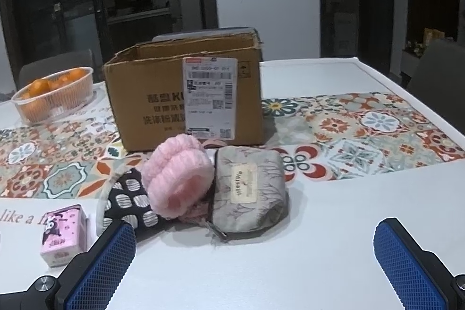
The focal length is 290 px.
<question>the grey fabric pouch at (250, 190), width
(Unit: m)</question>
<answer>Somewhere near 0.077 metres.</answer>
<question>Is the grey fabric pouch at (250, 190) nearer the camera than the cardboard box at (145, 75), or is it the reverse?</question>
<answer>It's the grey fabric pouch.</answer>
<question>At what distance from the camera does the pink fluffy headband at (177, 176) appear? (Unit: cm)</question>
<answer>Around 26.9 centimetres.</answer>
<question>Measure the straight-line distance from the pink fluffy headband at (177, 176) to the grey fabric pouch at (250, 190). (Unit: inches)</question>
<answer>The distance is about 3.1 inches.</answer>
